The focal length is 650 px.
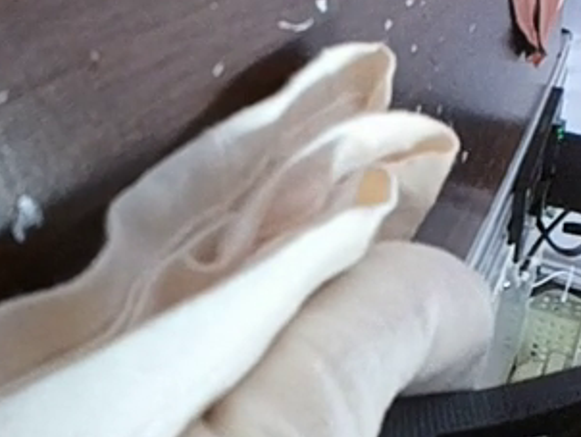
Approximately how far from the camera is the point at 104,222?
78mm

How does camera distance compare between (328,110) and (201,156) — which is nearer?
(201,156)

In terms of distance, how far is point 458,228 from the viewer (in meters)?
0.28

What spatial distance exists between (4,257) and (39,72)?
0.02 meters

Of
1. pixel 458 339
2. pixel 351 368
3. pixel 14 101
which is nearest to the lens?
pixel 14 101

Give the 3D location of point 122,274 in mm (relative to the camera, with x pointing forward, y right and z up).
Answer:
(76, -20, -7)

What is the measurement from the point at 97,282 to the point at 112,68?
0.03 metres

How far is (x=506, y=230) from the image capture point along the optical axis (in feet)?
1.42

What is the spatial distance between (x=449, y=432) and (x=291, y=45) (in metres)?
0.07

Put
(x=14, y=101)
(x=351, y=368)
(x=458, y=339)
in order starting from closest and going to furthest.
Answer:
(x=14, y=101), (x=351, y=368), (x=458, y=339)

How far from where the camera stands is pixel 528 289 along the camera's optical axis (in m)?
0.69

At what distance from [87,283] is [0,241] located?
0.01 meters

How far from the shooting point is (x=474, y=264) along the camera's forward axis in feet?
1.11

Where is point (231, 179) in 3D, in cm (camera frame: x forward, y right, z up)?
(9.3, -0.8, 0.6)

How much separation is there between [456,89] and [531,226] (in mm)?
314

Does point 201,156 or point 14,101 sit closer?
point 14,101

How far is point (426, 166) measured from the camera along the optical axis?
11.9cm

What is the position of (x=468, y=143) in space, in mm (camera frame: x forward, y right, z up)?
(261, 73, 32)

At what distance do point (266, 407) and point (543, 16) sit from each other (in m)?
0.37

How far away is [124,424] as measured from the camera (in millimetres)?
63

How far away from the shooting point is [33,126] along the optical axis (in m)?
0.07

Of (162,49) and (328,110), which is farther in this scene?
(328,110)

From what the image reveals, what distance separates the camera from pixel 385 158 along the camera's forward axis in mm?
113
